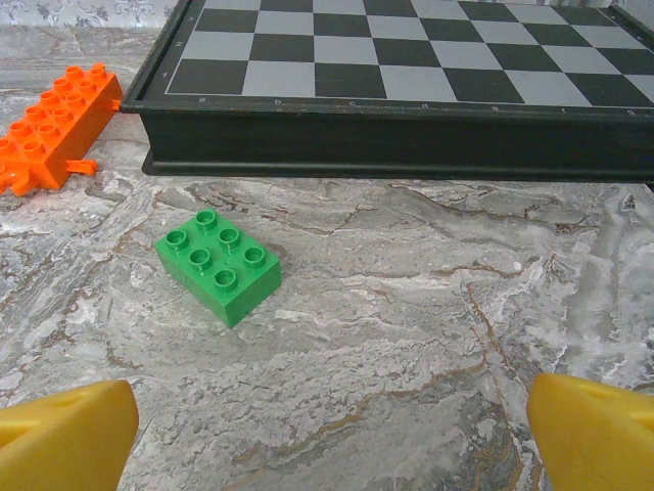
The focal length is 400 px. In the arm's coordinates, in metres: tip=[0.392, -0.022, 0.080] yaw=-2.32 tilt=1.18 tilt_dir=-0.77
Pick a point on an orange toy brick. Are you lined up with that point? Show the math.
Orange toy brick: at (44, 147)
Where the gripper would land if lowered vertically: (324, 466)
Offset right in the picture ≈ -0.151 m
Offset up in the picture ≈ 0.149 m
Picture right, in the arm's axes = (cos(yaw), sin(yaw)) = (cos(-2.32), sin(-2.32)) = (-0.681, -0.732)
Picture up, in the arm's axes = (-sin(yaw), cos(yaw)) = (0.732, -0.681)
Move = offset right × picture right + offset up × picture up = -0.151 × (-0.681, -0.732) + 0.149 × (0.732, -0.681) = (0.212, 0.009) m
New position = tip + move = (0.392, -0.022) + (0.212, 0.009) = (0.604, -0.013) m
Length of the move = √(0.212² + 0.009²) = 0.212 m
Lined up (within 0.02 m)? 0.212 ≥ 0.02, so no
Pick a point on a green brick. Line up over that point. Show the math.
Green brick: at (223, 266)
Where the gripper would land if lowered vertically: (324, 466)
Offset right in the picture ≈ -0.043 m
Offset up in the picture ≈ 0.073 m
Picture right, in the arm's axes = (cos(yaw), sin(yaw)) = (cos(-2.32), sin(-2.32)) = (-0.681, -0.732)
Picture up, in the arm's axes = (-sin(yaw), cos(yaw)) = (0.732, -0.681)
Move = offset right × picture right + offset up × picture up = -0.043 × (-0.681, -0.732) + 0.073 × (0.732, -0.681) = (0.083, -0.018) m
New position = tip + move = (0.392, -0.022) + (0.083, -0.018) = (0.475, -0.040) m
Length of the move = √(0.083² + (-0.018)²) = 0.085 m
Lined up to begin with (within 0.02 m)? 0.085 ≥ 0.02, so no
